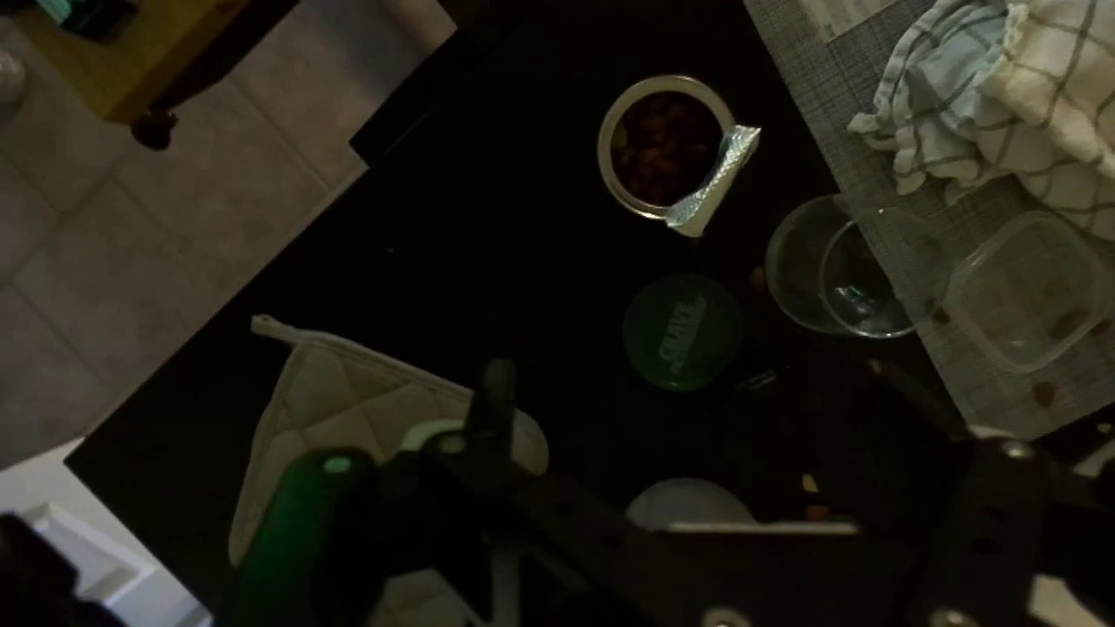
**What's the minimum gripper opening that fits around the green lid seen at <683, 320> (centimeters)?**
8.3 cm, roughly.

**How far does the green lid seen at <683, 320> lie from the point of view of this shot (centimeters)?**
Looks like 46.4 cm.

